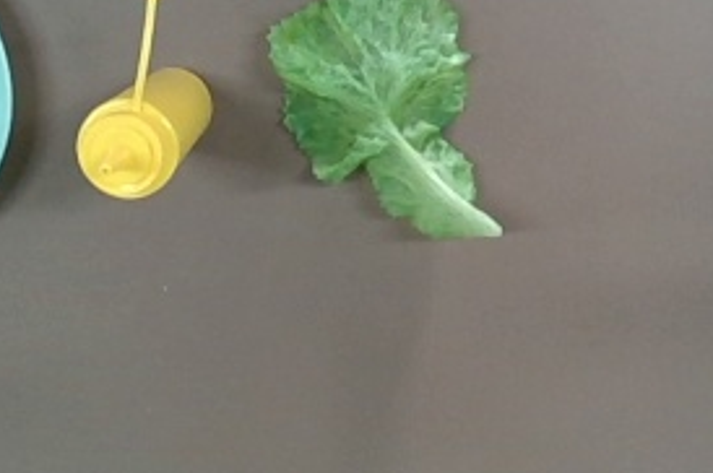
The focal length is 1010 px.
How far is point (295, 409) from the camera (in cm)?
64.7
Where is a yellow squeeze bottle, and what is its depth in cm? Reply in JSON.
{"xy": [136, 139], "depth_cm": 45.9}
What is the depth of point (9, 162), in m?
0.617
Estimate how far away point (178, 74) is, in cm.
58.7
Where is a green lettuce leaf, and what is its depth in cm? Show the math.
Location: (373, 66)
Opposite edges: (293, 132), (464, 100)
Size in the image = √((464 - 293)² + (132 - 100)²) = 174 px
True size ≈ 10.4 cm
Depth = focal length × true size / size in the image = 1010 × 10.4 / 174 = 60.4 cm
